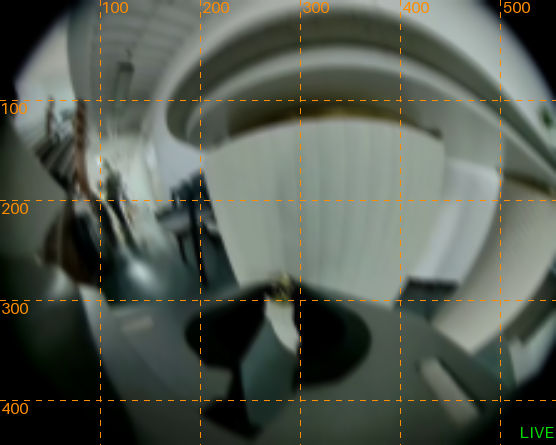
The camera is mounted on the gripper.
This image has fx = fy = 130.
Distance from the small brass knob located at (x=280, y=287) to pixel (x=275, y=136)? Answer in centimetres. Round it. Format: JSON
{"answer_cm": 11}
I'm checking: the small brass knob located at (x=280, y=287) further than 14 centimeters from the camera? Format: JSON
{"answer": false}
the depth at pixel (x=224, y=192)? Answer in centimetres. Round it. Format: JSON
{"answer_cm": 10}
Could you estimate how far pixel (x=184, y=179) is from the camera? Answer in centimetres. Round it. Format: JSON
{"answer_cm": 126}
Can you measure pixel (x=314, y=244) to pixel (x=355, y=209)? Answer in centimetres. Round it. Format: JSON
{"answer_cm": 4}
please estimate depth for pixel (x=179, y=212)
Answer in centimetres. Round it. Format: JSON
{"answer_cm": 83}
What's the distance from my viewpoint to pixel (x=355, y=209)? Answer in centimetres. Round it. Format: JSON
{"answer_cm": 7}
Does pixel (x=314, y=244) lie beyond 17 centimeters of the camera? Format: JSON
{"answer": false}
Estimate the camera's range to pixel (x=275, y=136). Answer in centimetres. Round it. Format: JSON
{"answer_cm": 7}
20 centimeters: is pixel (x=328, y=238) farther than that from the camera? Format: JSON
{"answer": false}
